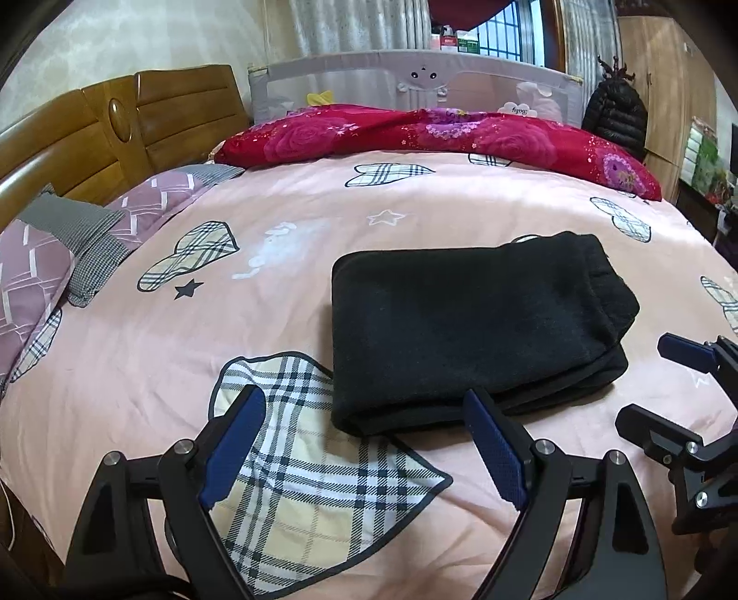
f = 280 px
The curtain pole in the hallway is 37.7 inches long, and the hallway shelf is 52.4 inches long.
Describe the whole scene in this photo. A folded black cloth item lies on a bed with a pale pink cover decorated with hearts and stars. A red floral quilt is laid along the far side near a grey mesh guard, and there is a brown headboard with pillows on the left. Dark gripper arms reach in from the bottom and right edges.
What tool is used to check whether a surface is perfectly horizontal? A spirit level
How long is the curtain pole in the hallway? 37.7 inches
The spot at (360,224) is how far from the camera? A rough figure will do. 43 centimeters
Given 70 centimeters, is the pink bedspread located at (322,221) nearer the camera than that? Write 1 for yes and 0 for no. 1
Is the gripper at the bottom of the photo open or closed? It is open, with its jaws spread apart.
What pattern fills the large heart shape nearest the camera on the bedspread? It has a plaid pattern of black, white and beige.
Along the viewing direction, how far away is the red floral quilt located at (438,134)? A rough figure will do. 70 centimeters
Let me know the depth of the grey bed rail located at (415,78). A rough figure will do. 117 centimeters
